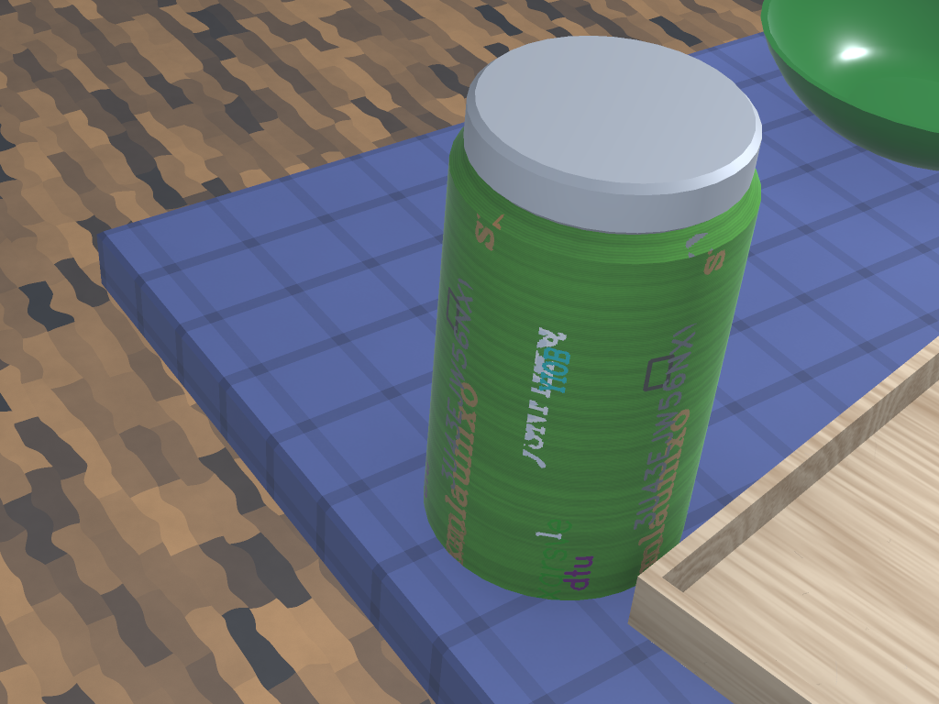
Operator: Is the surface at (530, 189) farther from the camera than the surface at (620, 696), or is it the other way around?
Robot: The surface at (620, 696), I'd say.
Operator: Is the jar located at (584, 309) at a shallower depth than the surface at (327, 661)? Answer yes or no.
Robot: yes
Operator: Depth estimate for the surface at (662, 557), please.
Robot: Close to 0.447 m.
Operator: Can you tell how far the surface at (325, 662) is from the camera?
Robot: Its depth is about 1.326 m.
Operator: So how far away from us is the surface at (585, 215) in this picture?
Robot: About 0.371 m from the camera.
